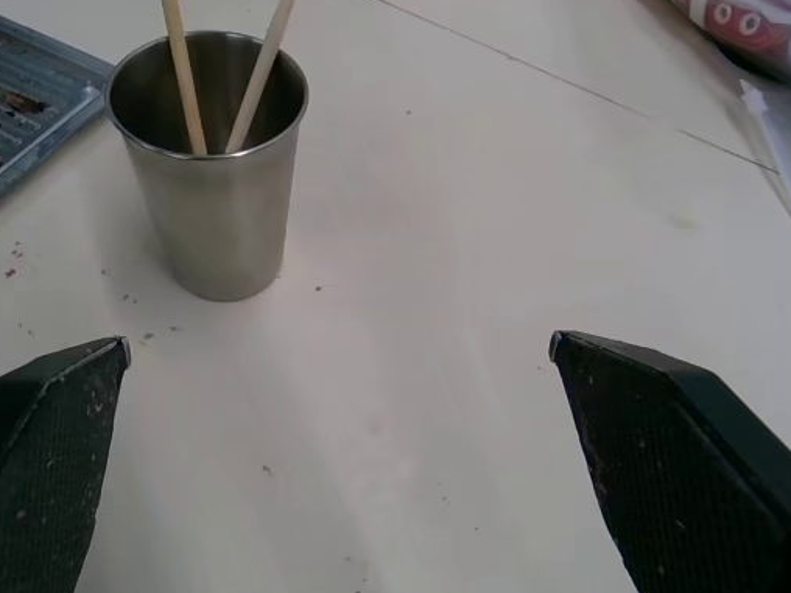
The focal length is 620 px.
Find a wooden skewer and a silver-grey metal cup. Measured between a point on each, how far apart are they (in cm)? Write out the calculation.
Wooden skewer: pixel (274, 35), depth ≈ 20.9 cm
Silver-grey metal cup: pixel (217, 203), depth ≈ 20.6 cm
Difference across the image ≈ 6.1 cm
Depth difference = 20.9 - 20.6 = 0.3 cm
Total distance = √(difference across the image² + depth difference²) = √(6.1² + 0.3²) = 6.1 cm
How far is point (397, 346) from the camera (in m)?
0.244
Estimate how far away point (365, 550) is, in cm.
19.9
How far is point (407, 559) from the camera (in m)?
0.197
